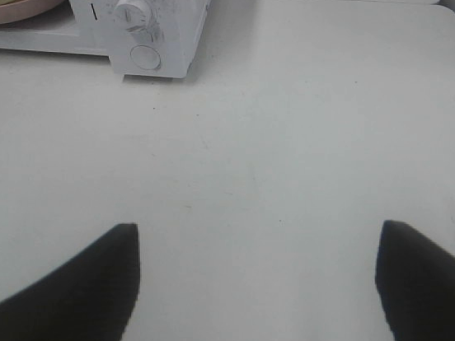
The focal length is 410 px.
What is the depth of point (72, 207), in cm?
41.7
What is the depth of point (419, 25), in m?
0.647
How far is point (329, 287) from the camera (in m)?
0.366
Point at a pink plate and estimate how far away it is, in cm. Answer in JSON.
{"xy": [30, 7], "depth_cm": 52.1}
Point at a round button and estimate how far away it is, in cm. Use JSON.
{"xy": [146, 58], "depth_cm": 50.4}
